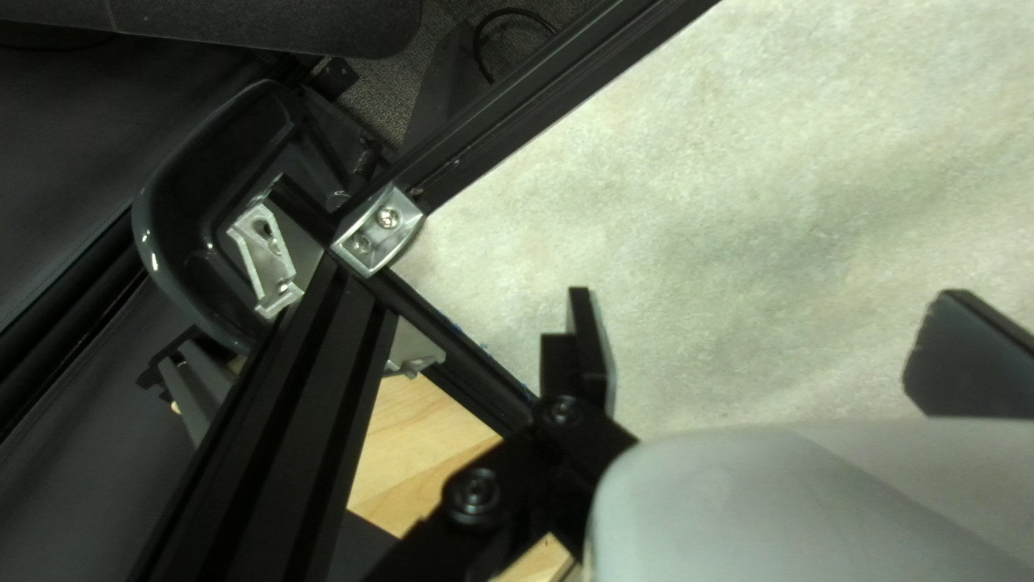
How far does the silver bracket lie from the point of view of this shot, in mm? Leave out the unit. 226
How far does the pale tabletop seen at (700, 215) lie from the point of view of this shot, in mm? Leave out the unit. 231
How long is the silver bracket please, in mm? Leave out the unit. 34
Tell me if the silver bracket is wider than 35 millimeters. No
